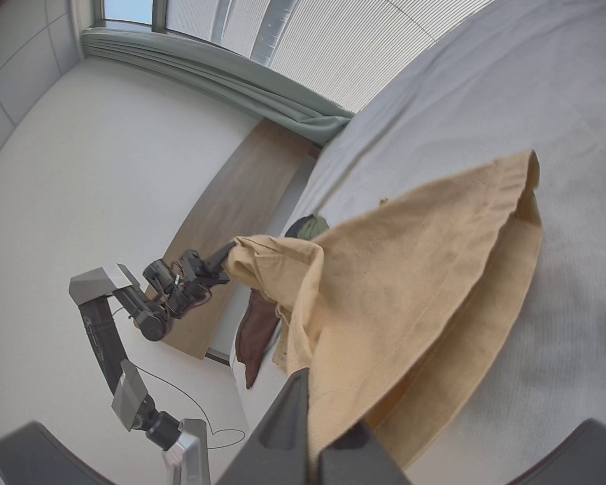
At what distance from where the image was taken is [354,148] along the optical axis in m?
0.668

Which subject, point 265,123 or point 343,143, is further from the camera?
point 265,123

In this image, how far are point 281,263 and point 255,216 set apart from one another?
0.860 metres

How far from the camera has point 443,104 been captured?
29.8 cm

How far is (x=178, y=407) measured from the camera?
0.654 meters

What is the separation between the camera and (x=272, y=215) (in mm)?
1132

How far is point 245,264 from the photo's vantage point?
0.312 m

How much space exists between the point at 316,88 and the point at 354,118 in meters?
0.302

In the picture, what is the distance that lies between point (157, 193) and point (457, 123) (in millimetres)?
1267

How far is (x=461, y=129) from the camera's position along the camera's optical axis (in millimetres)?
225

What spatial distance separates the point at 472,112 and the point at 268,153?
3.817ft

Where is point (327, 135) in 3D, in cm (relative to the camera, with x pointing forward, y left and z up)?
(119.3, -14.6, 67.0)

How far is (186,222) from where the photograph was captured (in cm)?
95.6

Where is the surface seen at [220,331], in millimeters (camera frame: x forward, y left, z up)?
(900, 412, -430)

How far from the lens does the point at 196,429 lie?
0.325 m

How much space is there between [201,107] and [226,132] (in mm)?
302

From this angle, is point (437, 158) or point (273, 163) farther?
point (273, 163)

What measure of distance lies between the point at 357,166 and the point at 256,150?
0.864 meters

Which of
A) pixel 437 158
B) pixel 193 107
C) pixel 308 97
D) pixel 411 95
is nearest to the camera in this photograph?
pixel 437 158

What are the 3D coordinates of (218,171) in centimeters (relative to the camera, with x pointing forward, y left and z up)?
(113.1, 50.2, 42.9)

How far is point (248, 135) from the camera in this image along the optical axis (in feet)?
3.950

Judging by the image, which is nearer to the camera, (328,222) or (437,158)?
(437,158)

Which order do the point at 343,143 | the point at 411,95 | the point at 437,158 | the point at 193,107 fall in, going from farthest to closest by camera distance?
the point at 193,107 → the point at 343,143 → the point at 411,95 → the point at 437,158
